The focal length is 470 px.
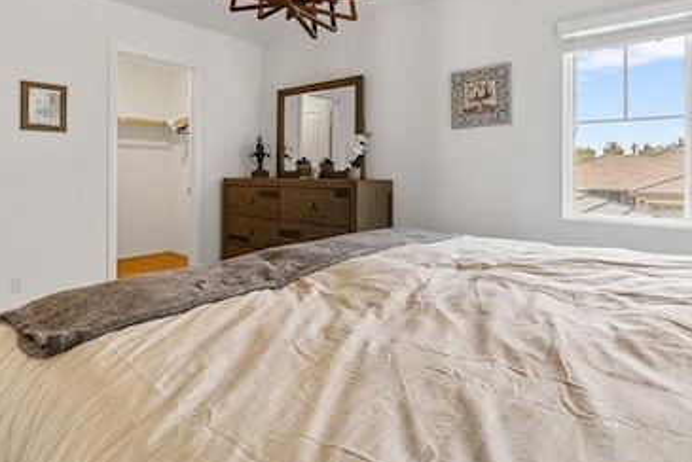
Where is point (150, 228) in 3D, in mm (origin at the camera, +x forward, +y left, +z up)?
(5681, 2453, 63)

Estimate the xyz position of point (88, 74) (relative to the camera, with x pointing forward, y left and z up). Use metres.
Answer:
(3.20, 1.93, 1.17)

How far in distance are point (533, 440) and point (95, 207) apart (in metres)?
3.49

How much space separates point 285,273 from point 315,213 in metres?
2.09

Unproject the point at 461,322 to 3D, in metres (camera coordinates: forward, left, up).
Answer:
(1.11, -0.25, -0.19)

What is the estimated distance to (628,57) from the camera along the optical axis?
279cm

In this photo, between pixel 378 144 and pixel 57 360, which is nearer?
pixel 57 360

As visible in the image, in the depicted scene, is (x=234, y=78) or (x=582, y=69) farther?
(x=234, y=78)

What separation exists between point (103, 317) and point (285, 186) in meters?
2.83

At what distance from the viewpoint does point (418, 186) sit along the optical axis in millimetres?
3559

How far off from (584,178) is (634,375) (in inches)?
94.0

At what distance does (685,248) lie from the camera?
2.67 metres

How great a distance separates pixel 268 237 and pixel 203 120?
1253 millimetres

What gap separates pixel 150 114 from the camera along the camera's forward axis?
573cm

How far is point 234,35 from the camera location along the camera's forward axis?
163 inches

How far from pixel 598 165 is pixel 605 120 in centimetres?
27

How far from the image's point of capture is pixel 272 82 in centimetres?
441

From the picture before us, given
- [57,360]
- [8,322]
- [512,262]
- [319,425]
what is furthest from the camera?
[512,262]

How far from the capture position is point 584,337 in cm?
103

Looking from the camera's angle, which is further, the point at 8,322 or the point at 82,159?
the point at 82,159

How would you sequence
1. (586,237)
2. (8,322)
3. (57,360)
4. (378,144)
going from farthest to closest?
(378,144)
(586,237)
(8,322)
(57,360)

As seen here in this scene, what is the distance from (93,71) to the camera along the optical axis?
10.6 ft

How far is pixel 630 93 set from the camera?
281 cm
